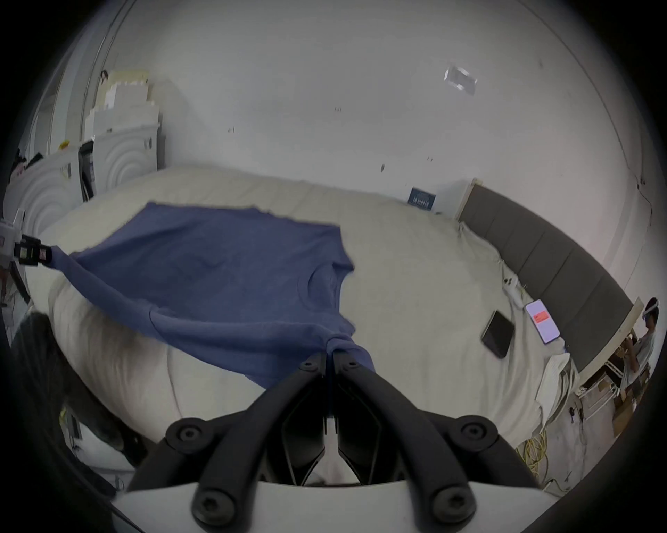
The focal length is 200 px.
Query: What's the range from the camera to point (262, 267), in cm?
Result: 36.1 centimetres
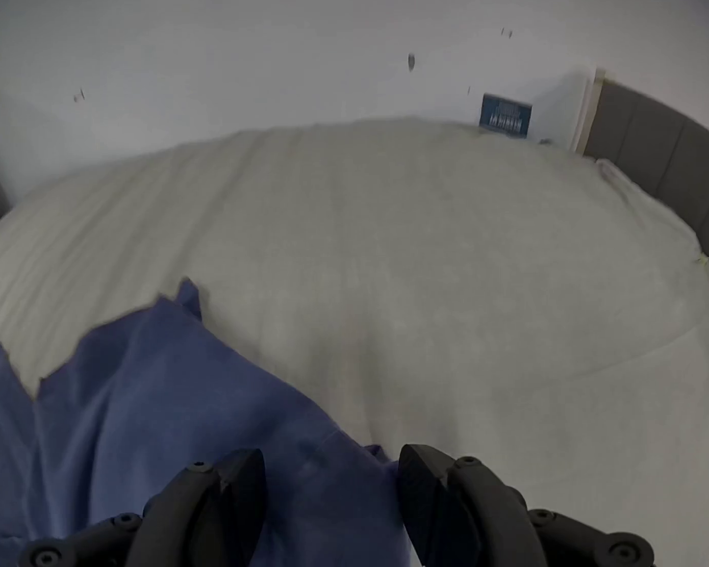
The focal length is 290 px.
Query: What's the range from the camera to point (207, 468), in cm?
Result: 8.8 centimetres
